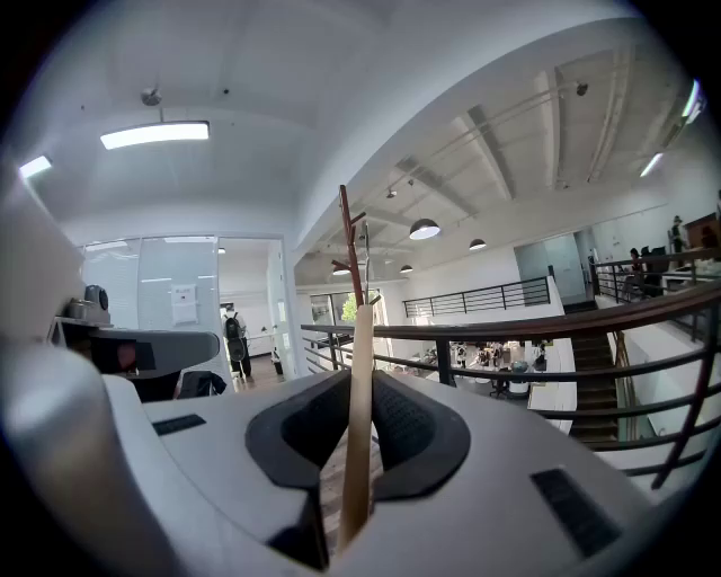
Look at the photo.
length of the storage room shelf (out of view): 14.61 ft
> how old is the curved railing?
i can't tell the railing's age from a photo.
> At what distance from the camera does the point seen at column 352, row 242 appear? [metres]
About 0.71 m.
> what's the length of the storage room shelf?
the storage room shelf is 14.61 ft long.
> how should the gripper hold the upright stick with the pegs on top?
grip it firmly and keep it upright
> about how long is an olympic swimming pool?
an olympic swimming pool is 50 meters long.
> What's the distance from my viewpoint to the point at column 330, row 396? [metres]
About 0.08 m.
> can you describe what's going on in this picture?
a gripper with dark jaws is around a pale upright post with reddish-brown pegs on top, in a bright white office with a curved railing overlooking a lower floor.
